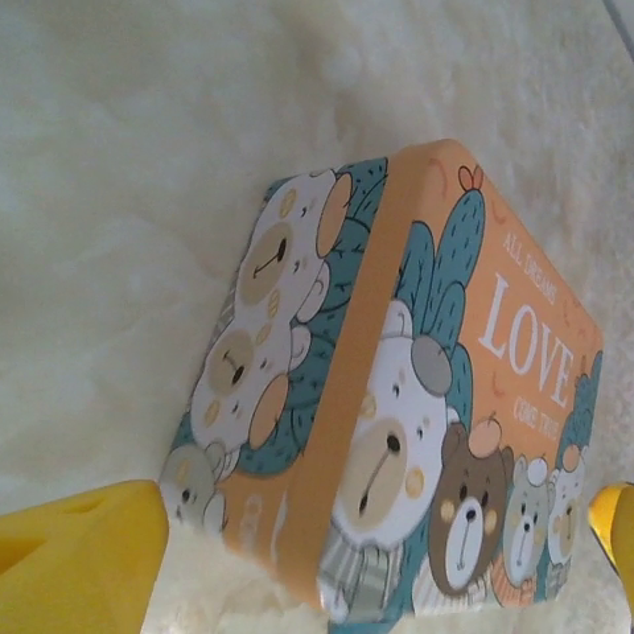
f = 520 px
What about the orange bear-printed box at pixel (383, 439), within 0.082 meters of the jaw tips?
Yes
